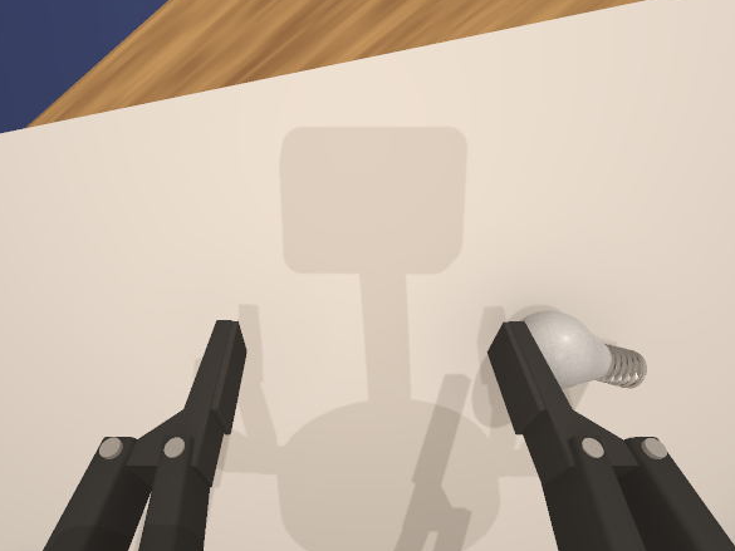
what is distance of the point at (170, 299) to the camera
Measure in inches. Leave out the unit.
5.3

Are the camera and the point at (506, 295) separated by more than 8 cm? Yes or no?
yes

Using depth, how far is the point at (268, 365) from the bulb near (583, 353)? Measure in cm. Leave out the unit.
11.1

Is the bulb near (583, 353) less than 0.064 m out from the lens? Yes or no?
no

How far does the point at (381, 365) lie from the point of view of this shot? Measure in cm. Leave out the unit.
14.7

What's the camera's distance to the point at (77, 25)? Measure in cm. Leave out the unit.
63.7

